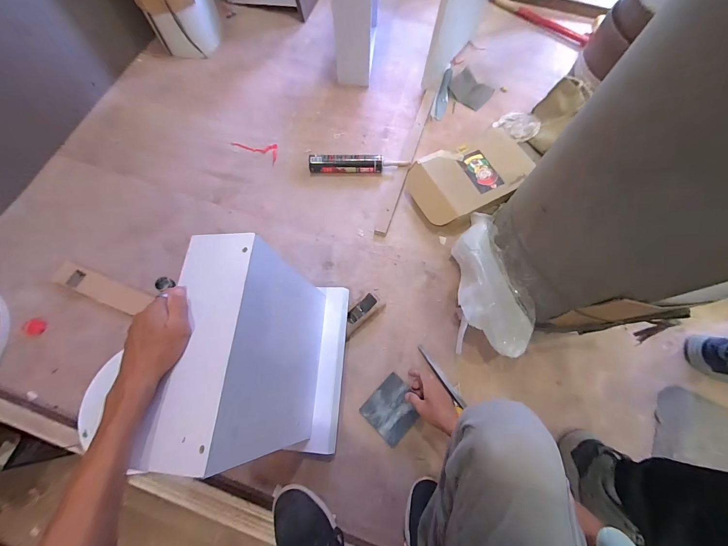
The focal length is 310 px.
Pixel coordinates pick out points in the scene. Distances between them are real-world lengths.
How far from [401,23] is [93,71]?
1145 mm

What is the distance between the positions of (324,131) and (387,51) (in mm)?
418

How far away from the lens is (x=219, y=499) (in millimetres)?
594

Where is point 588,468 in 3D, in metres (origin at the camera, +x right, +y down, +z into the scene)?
(0.439, 0.382, 0.597)

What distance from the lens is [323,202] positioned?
893mm

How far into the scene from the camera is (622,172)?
1.383 feet

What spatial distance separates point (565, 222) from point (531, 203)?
0.08 m

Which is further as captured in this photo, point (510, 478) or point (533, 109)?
point (533, 109)

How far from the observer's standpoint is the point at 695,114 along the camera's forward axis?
1.094ft

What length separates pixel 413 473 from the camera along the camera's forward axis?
63.8cm

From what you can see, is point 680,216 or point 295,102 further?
point 295,102

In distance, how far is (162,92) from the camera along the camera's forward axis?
113.5 centimetres

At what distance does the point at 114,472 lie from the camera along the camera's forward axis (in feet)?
1.00

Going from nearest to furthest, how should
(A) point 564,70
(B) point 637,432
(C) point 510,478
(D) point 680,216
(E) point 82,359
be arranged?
(C) point 510,478 < (D) point 680,216 < (B) point 637,432 < (E) point 82,359 < (A) point 564,70

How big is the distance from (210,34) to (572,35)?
1.31 metres

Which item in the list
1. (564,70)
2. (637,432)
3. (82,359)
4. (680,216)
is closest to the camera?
(680,216)

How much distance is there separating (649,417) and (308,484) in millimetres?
773

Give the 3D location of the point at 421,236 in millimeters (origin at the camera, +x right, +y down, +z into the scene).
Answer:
(159, -101, 846)

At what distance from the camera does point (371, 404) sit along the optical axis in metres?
0.69

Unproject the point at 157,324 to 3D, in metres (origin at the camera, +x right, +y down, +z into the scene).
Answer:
(-0.252, 0.062, 0.373)

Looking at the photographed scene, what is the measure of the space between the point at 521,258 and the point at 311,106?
0.80m

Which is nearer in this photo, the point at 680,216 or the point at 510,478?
the point at 510,478

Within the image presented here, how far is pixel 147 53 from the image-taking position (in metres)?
1.15
